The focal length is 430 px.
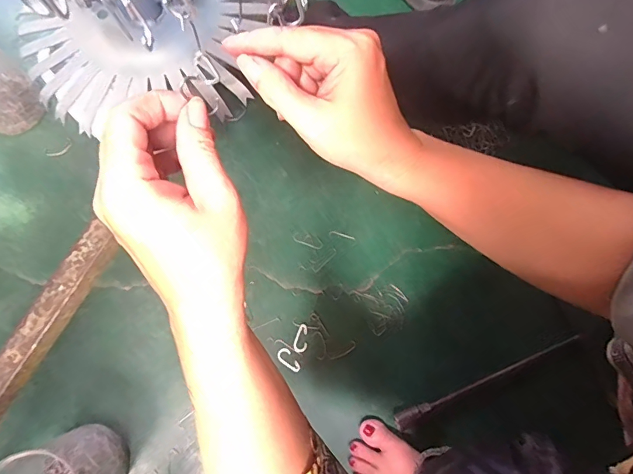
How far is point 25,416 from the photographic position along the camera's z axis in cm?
54.9

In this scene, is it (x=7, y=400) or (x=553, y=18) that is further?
(x=7, y=400)

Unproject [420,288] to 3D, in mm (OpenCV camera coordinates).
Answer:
(149, 73, 610)

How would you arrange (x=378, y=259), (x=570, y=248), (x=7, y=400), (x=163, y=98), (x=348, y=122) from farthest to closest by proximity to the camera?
(x=378, y=259) → (x=7, y=400) → (x=570, y=248) → (x=348, y=122) → (x=163, y=98)

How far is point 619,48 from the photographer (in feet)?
0.851

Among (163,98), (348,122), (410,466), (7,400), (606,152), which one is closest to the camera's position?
(163,98)

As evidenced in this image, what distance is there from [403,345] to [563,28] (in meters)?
0.432

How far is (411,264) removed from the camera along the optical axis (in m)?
0.614

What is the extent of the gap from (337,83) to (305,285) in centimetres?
40.4

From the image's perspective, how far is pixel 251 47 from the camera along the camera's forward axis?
246mm

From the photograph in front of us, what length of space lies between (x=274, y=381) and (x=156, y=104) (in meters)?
0.179

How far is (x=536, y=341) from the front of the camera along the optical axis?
56.7 centimetres

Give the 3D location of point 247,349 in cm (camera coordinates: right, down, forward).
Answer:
(-3.9, 6.4, 24.2)

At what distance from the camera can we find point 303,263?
0.613 m

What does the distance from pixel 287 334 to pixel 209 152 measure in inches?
16.34

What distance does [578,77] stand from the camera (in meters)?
0.277

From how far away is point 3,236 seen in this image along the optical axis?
2.036 ft

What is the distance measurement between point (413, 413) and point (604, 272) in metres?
0.355

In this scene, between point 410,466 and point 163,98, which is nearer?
point 163,98

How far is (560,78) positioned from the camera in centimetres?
28.1

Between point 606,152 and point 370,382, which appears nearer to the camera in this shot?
point 606,152

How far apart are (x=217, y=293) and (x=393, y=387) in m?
0.430

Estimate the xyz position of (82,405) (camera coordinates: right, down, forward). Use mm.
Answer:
(-313, 226, 572)
